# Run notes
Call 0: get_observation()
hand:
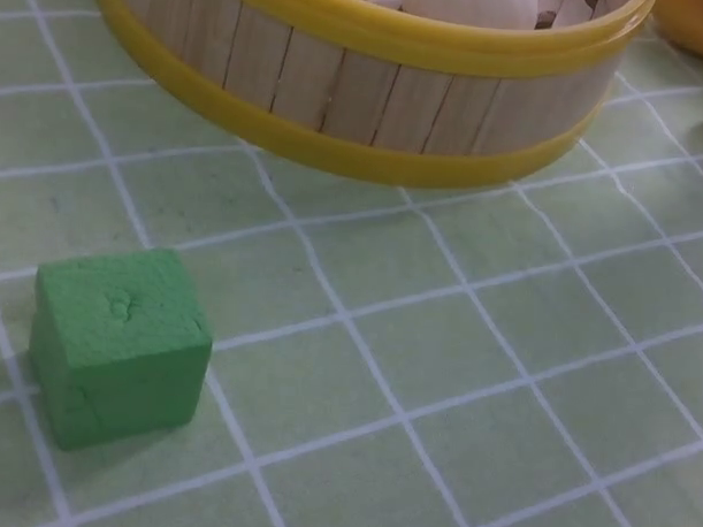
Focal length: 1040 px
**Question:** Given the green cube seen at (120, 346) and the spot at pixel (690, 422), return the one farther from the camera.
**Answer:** spot at pixel (690, 422)

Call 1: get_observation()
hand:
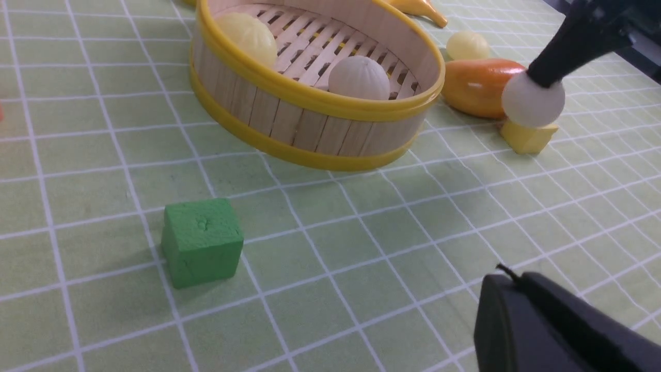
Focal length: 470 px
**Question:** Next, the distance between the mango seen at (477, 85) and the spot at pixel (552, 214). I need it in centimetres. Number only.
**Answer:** 15.0

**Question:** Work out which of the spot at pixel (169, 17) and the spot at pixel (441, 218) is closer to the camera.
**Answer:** spot at pixel (441, 218)

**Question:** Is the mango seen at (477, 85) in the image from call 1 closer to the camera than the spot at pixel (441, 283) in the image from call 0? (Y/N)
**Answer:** N

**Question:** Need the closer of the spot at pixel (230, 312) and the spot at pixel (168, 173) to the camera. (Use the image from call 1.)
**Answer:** spot at pixel (230, 312)

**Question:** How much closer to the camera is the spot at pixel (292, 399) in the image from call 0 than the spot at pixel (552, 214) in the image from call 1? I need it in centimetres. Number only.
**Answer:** 13.1

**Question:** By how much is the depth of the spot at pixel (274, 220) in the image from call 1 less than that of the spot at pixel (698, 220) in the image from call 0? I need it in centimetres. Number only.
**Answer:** 9.0

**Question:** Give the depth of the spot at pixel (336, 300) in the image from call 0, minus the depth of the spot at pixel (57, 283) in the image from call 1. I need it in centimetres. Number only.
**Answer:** 8.3

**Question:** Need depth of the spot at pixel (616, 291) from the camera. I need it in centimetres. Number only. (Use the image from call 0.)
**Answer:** 36.4

